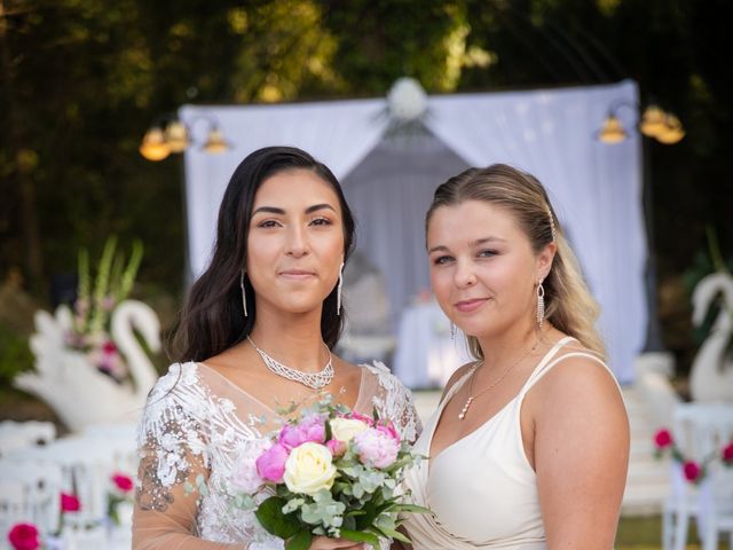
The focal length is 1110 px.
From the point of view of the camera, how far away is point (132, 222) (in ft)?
59.4

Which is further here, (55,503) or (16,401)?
(16,401)

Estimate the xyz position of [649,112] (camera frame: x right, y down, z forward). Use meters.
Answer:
(2.84, -1.63, 11.18)

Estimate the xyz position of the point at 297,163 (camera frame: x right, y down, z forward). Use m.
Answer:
(-0.18, -0.29, 2.89)

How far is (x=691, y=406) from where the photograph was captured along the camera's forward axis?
24.7ft

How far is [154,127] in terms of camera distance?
37.1ft

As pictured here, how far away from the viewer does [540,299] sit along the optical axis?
9.46 feet

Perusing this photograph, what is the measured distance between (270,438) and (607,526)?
78 centimetres

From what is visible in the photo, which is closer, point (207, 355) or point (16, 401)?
point (207, 355)

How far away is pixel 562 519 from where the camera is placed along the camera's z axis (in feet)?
8.19

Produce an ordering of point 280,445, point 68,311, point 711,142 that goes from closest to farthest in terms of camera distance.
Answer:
point 280,445
point 68,311
point 711,142

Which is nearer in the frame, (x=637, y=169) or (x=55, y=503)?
(x=55, y=503)

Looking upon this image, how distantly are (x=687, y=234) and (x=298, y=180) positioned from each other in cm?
1478

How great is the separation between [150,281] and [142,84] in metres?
3.85

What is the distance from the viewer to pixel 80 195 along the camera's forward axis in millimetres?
17609

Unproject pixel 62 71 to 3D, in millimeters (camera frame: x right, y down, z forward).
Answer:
(-3631, -2427, 13312)

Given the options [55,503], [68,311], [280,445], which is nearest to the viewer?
[280,445]

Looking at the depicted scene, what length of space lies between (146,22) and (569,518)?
14107 millimetres

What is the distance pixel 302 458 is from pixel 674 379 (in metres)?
13.6

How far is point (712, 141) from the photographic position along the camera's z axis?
1484 cm

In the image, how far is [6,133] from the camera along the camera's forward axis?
10.6m

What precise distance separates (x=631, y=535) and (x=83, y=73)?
9459 mm

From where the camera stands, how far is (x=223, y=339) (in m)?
3.03
